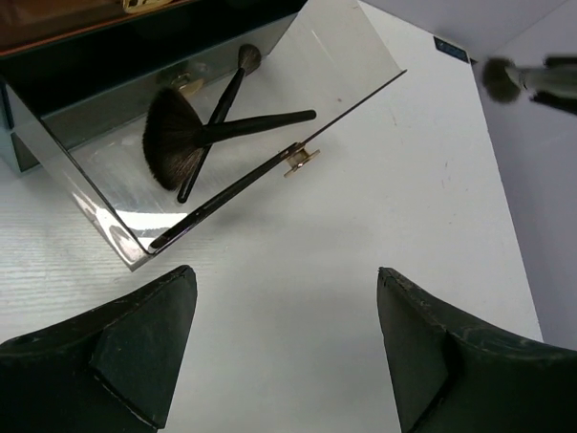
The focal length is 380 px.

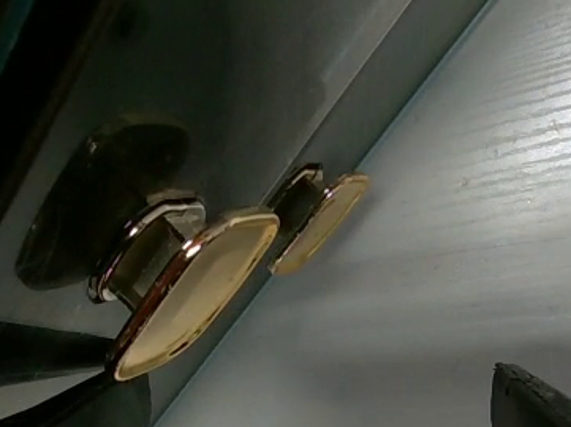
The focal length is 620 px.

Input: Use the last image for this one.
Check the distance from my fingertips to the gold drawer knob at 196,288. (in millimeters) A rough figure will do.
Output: About 47 mm.
